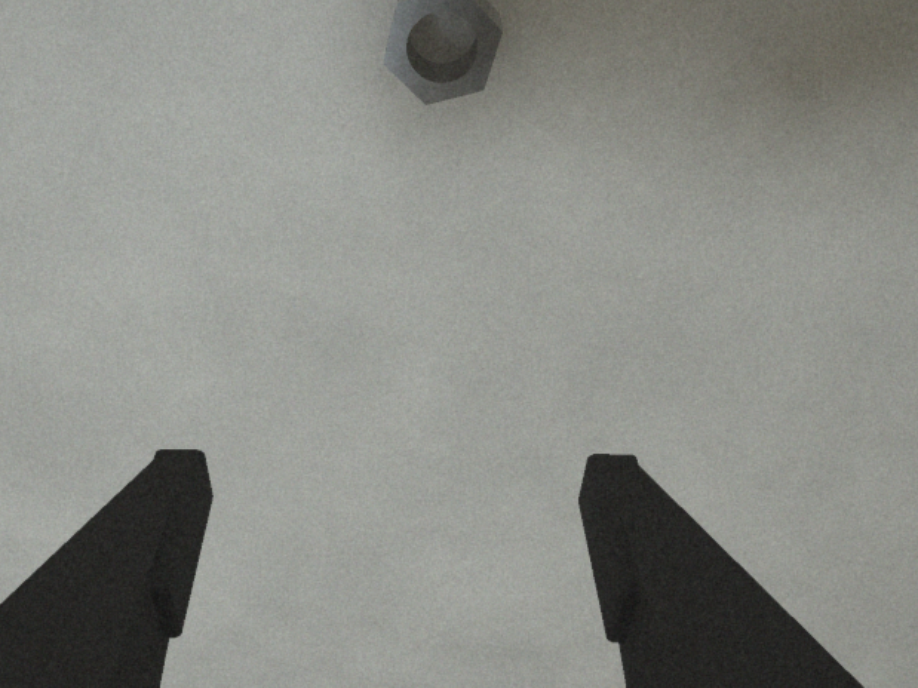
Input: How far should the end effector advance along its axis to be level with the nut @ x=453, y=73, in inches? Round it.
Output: 3 in
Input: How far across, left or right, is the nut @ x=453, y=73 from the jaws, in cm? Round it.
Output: right by 1 cm
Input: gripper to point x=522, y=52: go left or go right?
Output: right
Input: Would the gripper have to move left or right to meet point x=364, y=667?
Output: left
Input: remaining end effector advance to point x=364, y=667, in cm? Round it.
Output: 7 cm
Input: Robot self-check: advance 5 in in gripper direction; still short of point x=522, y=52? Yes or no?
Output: no
